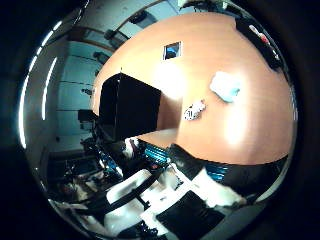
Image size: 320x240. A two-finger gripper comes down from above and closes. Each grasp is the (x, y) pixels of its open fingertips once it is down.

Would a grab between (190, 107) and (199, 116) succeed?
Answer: Yes

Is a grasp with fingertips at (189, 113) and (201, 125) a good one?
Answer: No

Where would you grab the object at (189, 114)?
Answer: [[189, 107], [199, 116]]

